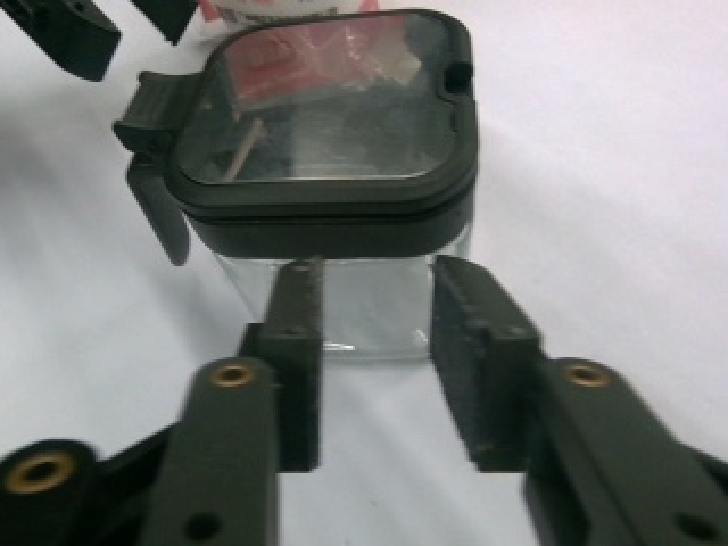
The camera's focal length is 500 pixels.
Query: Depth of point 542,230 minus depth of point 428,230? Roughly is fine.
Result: It's 103mm deeper.
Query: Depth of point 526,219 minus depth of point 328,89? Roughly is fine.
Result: It's 83mm deeper.
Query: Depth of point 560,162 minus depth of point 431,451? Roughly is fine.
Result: It's 61mm deeper.
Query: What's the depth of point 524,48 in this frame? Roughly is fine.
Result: Close to 266mm.
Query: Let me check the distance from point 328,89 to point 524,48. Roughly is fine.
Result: Straight line: 189mm.
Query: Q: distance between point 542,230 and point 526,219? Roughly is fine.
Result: About 8mm, straight-line.
